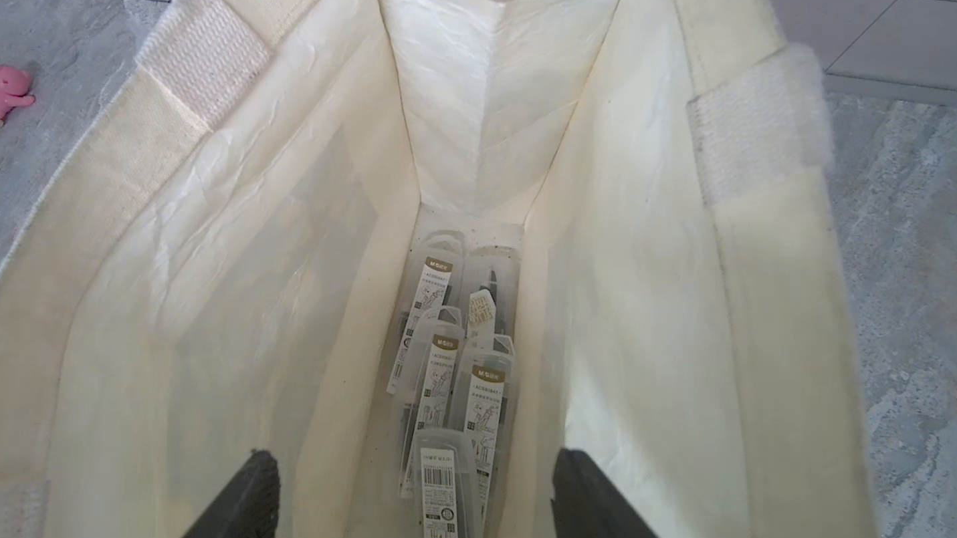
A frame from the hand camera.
- How far forward must the end effector still travel before its fingertips come level with the canvas bag located at (550, 77)? (Unit: centimeters)
- Approx. 18.0 centimetres
- The gripper should point straight at the canvas bag located at (550, 77). How far must it move in each in-plane direction? (Unit: centimeters)
- 6.8 centimetres right; 4.2 centimetres up
